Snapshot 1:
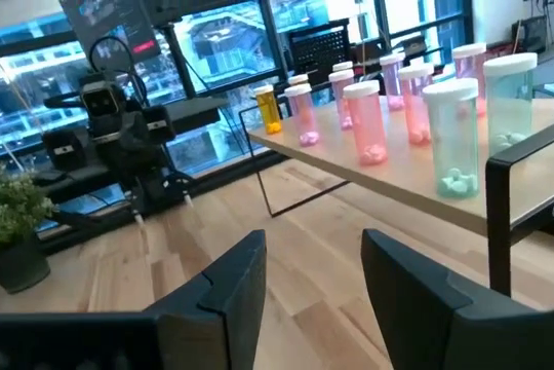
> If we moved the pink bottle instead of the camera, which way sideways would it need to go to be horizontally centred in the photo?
left
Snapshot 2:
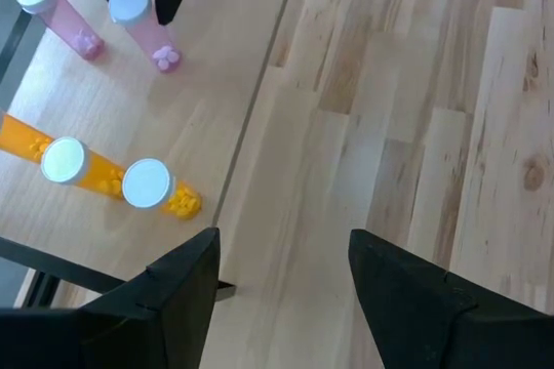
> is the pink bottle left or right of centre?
left
